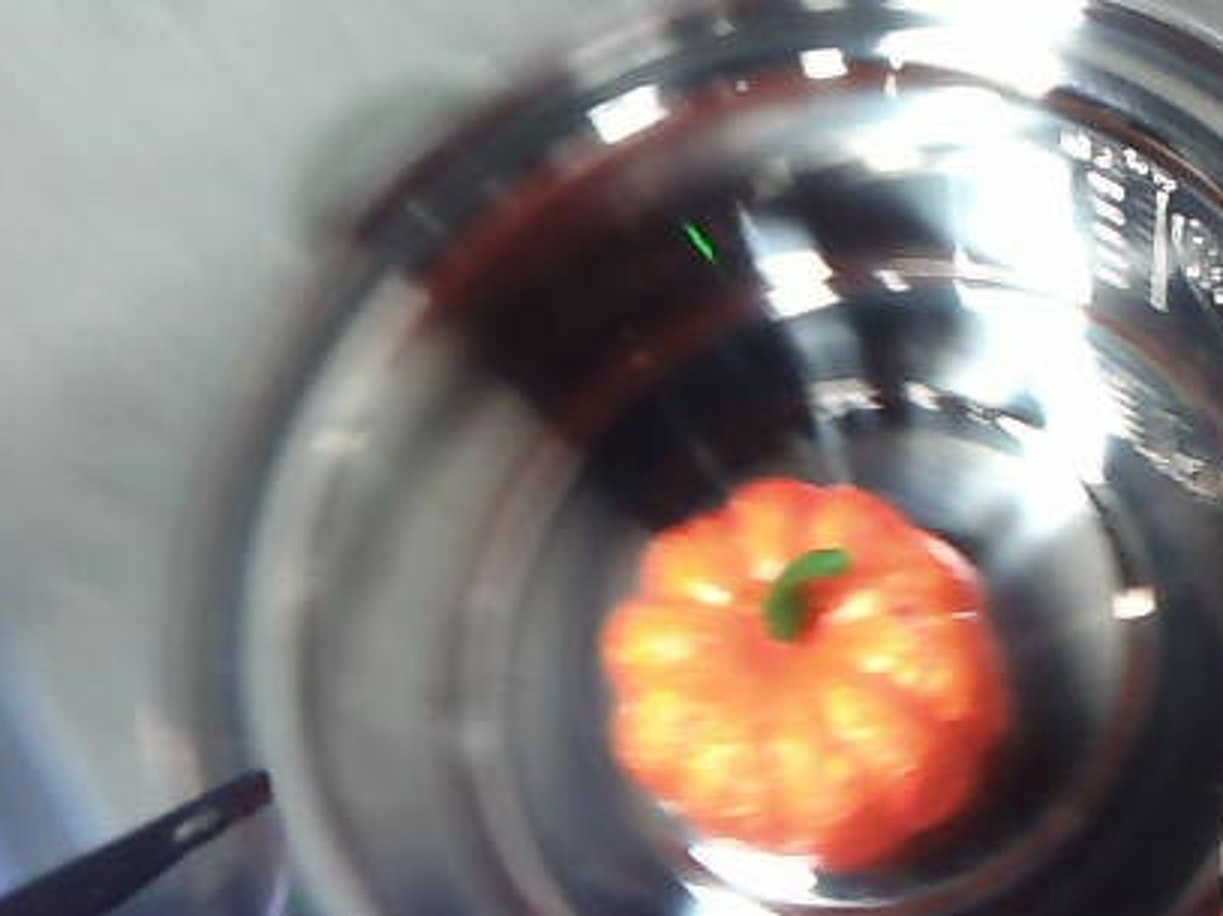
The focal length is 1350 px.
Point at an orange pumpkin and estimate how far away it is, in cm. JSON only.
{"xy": [803, 671], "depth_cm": 28.0}
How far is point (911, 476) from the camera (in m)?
0.35
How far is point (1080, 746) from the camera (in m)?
0.32
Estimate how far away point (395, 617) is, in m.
0.31
